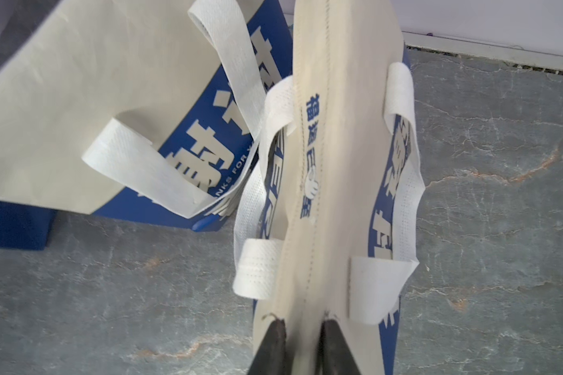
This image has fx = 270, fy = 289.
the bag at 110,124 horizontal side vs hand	left
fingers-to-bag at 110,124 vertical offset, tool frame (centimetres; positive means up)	+5.3
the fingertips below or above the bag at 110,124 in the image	below
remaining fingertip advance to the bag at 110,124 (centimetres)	7.1
